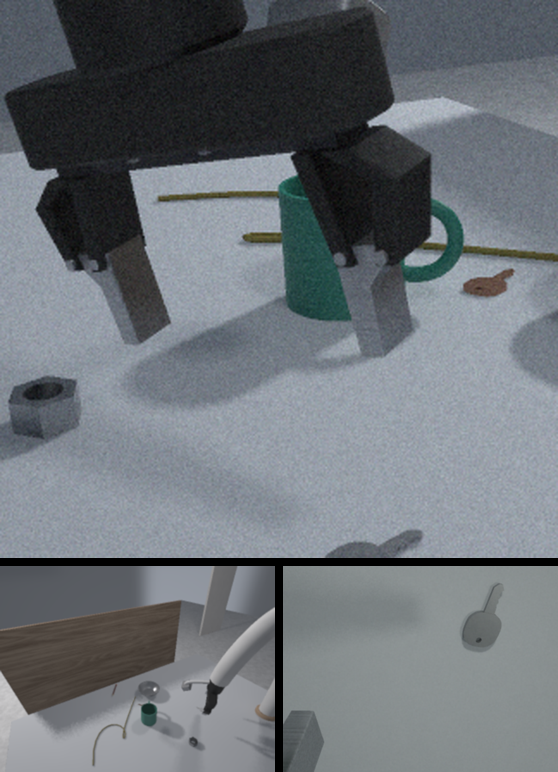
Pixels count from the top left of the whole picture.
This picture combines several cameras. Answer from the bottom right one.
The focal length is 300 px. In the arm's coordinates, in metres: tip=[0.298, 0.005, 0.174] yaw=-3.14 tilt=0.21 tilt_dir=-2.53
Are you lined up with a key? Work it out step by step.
Key: pixel (484, 622)
Spot straight below the gripper: (422, 633)
Error right in the picture ≈ 0.041 m
Error up in the picture ≈ 0.007 m
Picture right, in the arm's axes = (cos(yaw), sin(yaw)) = (cos(-3.14), sin(-3.14)) = (-1.000, -0.002)
Picture up, in the arm's axes = (-sin(yaw), cos(yaw)) = (0.002, -1.000)
Move = error right × picture right + error up × picture up = 0.041 × (-1.000, -0.002) + 0.007 × (0.002, -1.000) = (-0.041, -0.007) m
Goal = tip + move = (0.298, 0.005) + (-0.041, -0.007) = (0.257, -0.002) m
Length of the move = √((-0.041)² + (-0.007)²) = 0.042 m
Lined up (within 0.02 m)? 0.042 ≥ 0.02, so no
